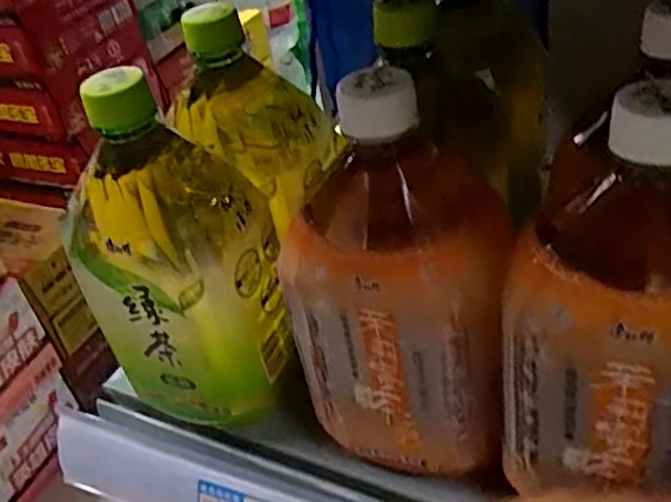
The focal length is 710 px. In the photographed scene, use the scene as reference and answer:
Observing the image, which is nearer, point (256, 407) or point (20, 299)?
point (256, 407)

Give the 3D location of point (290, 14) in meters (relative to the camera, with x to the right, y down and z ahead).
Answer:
(-0.138, -0.727, 2.177)

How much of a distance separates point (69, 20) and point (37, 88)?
15.1 cm

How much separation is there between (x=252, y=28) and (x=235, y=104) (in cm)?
174.1

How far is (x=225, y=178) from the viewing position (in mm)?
373

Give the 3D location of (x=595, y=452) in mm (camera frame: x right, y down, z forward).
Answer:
(104, 80, 283)

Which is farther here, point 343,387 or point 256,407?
point 256,407

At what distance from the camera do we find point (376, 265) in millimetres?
275

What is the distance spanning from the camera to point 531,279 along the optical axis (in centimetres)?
25.5

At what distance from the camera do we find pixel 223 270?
33.2cm

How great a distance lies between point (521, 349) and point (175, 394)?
0.660ft

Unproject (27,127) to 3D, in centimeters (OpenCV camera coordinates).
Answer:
(-59.8, -24.0, 136.6)

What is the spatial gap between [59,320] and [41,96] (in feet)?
1.399

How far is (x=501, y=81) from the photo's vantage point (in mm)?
407

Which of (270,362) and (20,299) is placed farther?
(20,299)

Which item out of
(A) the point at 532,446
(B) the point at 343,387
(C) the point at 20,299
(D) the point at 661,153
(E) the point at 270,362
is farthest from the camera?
(C) the point at 20,299

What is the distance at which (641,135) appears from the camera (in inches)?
8.94

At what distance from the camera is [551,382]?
0.270 m

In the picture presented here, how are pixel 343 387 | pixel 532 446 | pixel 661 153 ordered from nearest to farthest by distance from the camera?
pixel 661 153 < pixel 532 446 < pixel 343 387

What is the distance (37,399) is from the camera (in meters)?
1.382

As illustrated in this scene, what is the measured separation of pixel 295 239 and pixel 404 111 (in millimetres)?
77

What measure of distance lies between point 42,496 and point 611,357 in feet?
4.645

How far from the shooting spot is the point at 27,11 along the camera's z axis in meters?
1.265
